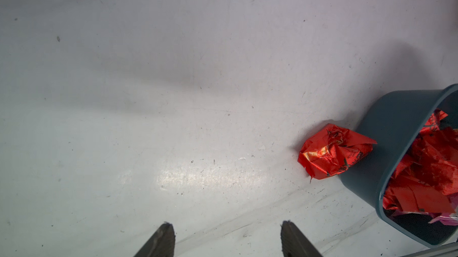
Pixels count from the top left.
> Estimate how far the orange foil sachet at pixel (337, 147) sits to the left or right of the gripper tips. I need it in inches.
Right: 5.4 inches.
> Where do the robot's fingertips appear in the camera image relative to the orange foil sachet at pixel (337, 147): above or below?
Below.
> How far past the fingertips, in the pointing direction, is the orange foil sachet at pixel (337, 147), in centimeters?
10.7 centimeters.
